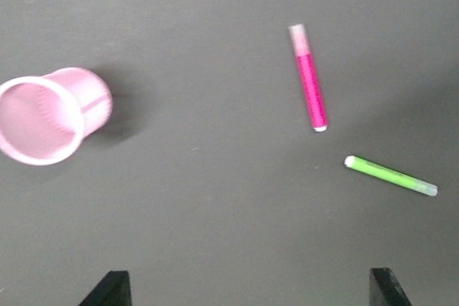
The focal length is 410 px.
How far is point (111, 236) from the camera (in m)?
0.551
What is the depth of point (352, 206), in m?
0.556
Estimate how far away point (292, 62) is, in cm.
49.5
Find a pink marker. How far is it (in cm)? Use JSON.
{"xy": [306, 76], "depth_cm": 49.2}
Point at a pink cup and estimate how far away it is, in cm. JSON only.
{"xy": [43, 115], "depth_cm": 48.2}
